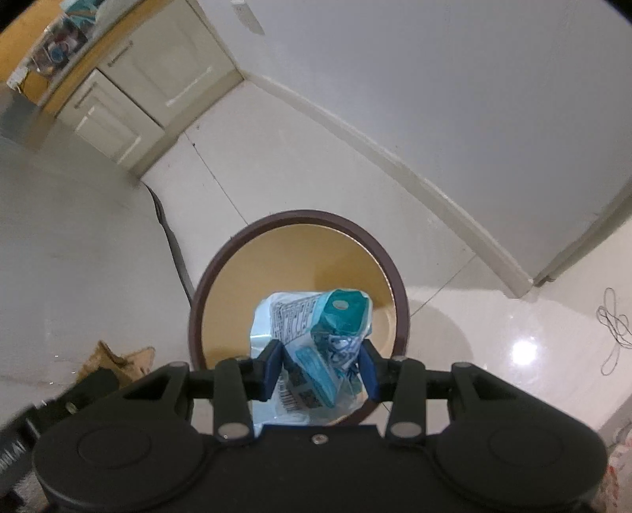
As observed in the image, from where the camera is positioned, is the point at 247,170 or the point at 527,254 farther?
the point at 247,170

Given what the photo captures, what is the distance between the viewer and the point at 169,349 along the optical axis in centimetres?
48.4

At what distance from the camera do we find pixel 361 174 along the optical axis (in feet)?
2.044

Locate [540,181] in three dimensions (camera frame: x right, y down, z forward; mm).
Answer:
(239, -101, 245)

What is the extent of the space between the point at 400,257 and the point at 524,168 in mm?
308

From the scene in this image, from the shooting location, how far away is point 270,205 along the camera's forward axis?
0.677m

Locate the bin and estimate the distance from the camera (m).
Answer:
(301, 218), 0.318 m

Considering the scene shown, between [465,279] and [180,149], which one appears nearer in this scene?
[465,279]

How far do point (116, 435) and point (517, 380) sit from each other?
21.29 inches

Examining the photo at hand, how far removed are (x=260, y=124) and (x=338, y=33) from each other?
51.7 cm

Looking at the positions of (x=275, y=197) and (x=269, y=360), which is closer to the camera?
(x=269, y=360)

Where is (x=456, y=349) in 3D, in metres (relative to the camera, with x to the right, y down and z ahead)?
(0.230, 0.131, 0.456)

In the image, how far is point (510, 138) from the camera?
24.4 centimetres

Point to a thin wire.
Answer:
[613, 328]

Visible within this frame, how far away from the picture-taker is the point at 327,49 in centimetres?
39.4

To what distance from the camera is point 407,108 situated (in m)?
0.370

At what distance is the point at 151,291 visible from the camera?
54.1 centimetres

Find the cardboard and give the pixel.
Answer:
[115,360]

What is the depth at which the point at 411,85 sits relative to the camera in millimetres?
318

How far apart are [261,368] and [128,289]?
52.1cm
